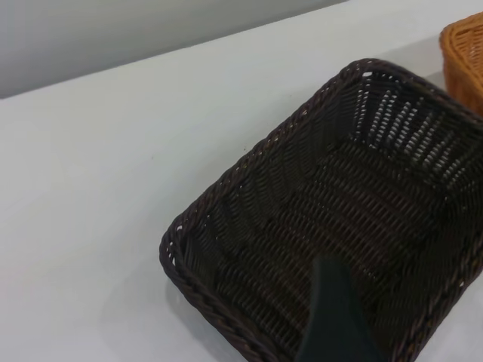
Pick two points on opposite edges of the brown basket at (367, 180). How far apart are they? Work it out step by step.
Physical size: about 20.8 cm
Edges: (266, 138), (441, 321)
Size in the image = sqrt((441 - 266)^2 + (321 - 138)^2) = 253 px
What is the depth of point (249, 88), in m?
0.597
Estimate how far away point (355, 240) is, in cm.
46.1
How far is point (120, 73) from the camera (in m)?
0.612
